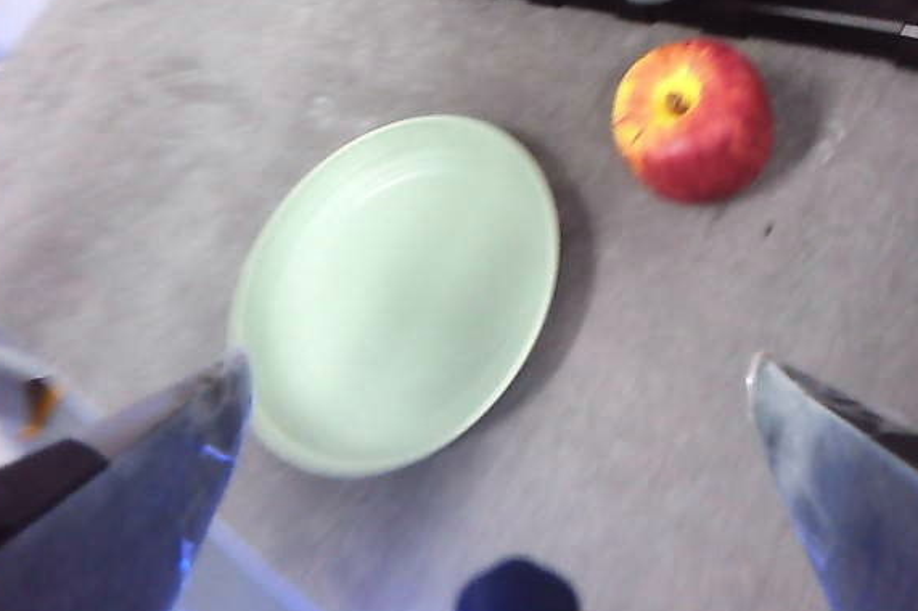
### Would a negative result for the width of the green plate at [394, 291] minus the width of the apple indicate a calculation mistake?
yes

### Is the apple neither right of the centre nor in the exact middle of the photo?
no

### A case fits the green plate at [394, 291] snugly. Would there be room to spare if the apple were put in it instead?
yes

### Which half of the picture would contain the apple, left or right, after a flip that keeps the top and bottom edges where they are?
left

